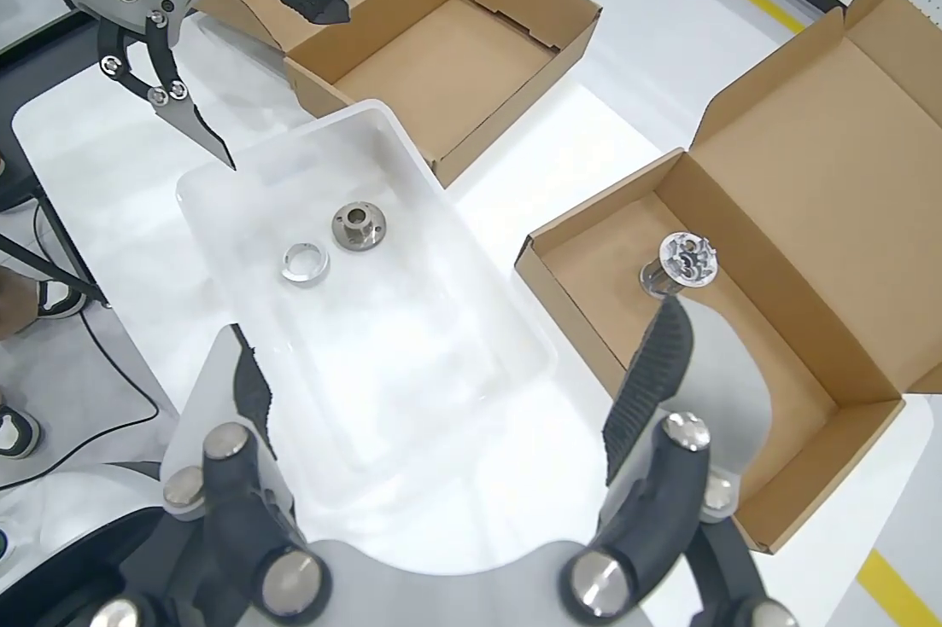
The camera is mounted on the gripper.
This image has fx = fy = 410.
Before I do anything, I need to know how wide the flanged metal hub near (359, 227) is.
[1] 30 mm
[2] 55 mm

2

